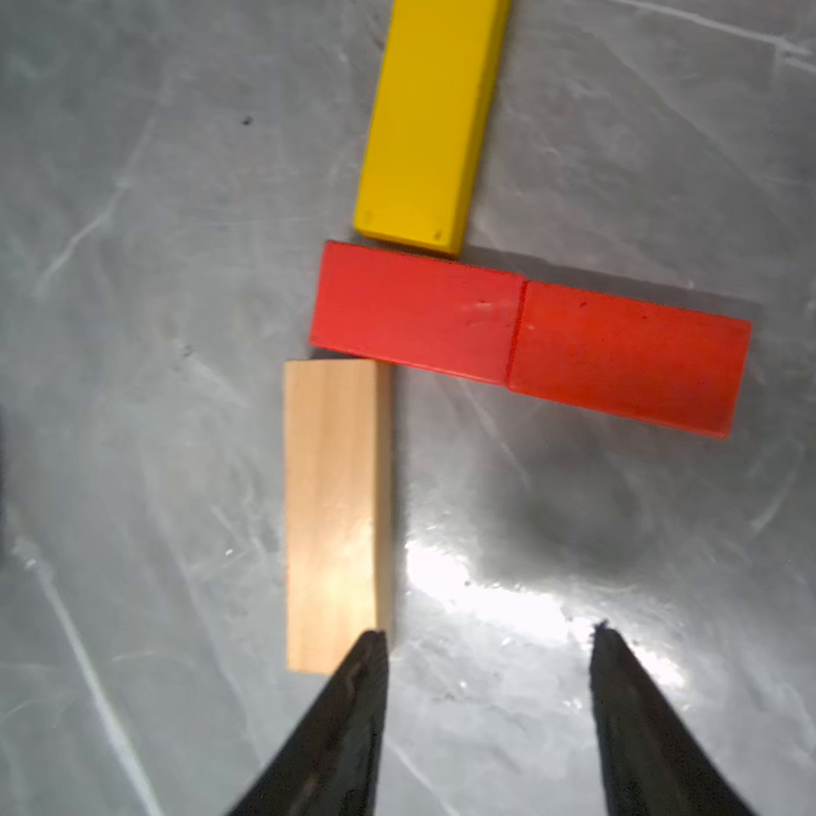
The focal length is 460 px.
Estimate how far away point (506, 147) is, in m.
0.141
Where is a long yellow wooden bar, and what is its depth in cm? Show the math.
Pixel: (430, 110)
Edges: (375, 102), (487, 123)
Span in the image = sqrt((487 - 375)^2 + (123 - 102)^2) = 114 px
Actual span: about 3.2 cm
Depth = focal length * actual span / span in the image = 460 * 3.2 / 114 = 12.9 cm
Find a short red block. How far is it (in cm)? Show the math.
Pixel: (415, 310)
Edges: (318, 290), (515, 331)
Span in the image = sqrt((515 - 318)^2 + (331 - 290)^2) = 201 px
Actual span: about 5.8 cm
Depth = focal length * actual span / span in the image = 460 * 5.8 / 201 = 13.3 cm
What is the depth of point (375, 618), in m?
0.137
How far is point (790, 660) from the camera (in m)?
0.134
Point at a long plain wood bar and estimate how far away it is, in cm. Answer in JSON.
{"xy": [336, 510], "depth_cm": 13.8}
